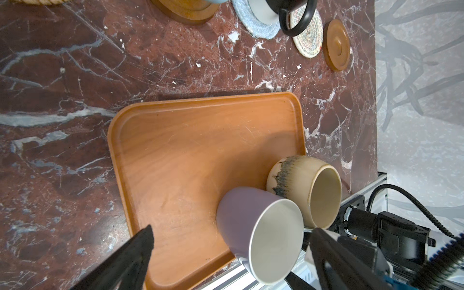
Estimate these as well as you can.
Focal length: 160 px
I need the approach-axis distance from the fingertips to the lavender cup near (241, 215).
7.1 centimetres.

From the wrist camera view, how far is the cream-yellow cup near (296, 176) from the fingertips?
15.7 centimetres.

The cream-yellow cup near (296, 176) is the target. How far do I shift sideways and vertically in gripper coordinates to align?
9.1 centimetres right; 4.8 centimetres down.

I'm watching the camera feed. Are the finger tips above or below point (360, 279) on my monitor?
Above.

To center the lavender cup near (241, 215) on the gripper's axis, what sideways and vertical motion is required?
1.3 centimetres right; 6.4 centimetres down.

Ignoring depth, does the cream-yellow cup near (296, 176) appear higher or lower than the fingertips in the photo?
Higher.

